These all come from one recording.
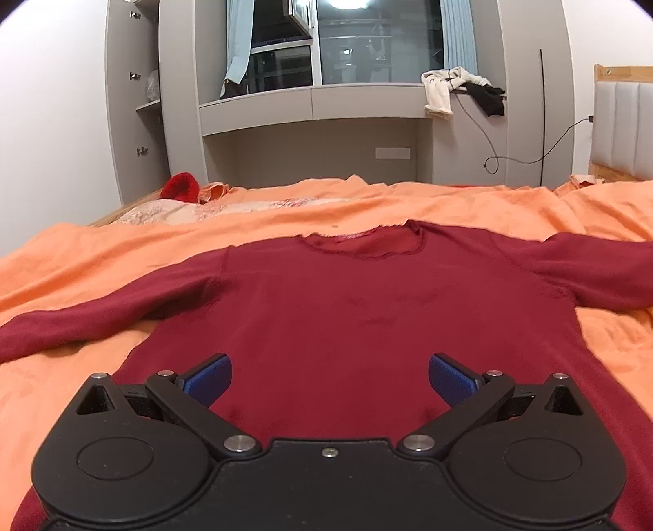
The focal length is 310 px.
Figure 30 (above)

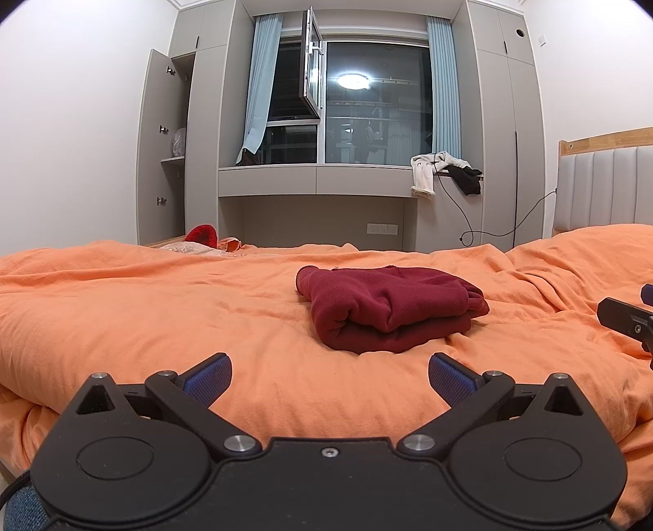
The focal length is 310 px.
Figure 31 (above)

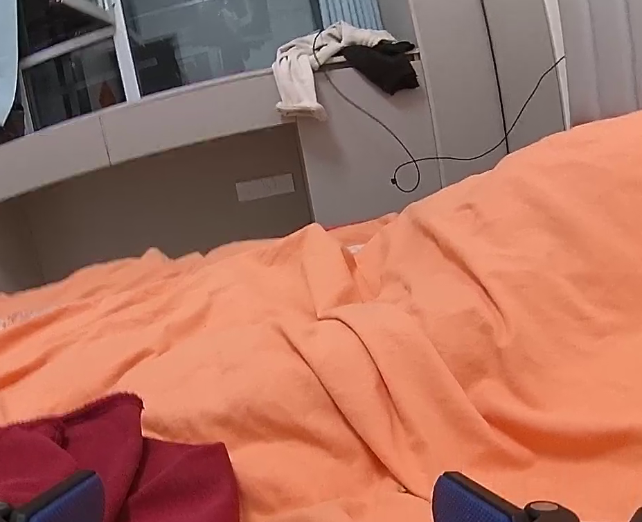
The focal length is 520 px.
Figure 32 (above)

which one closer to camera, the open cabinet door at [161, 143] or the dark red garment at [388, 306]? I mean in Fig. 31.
The dark red garment.
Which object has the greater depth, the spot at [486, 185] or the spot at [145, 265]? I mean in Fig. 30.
The spot at [486, 185].
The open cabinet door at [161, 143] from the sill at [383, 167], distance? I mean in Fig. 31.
~67.9 inches.
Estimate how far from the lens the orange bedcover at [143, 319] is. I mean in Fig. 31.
~11.4 inches.
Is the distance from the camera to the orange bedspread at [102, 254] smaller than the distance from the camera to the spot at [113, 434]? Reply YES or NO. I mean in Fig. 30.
NO.
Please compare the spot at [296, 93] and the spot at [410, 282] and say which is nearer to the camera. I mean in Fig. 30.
The spot at [410, 282].
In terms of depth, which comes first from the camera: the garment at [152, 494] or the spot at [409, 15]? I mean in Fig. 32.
The garment at [152, 494].
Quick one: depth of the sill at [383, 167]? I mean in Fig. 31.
~74.8 inches.
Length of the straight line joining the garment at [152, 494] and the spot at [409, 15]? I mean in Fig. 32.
~71.8 inches.
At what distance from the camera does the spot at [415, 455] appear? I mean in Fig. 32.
~10.7 inches.
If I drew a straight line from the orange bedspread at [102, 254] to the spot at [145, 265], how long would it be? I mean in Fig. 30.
~4.3 inches.
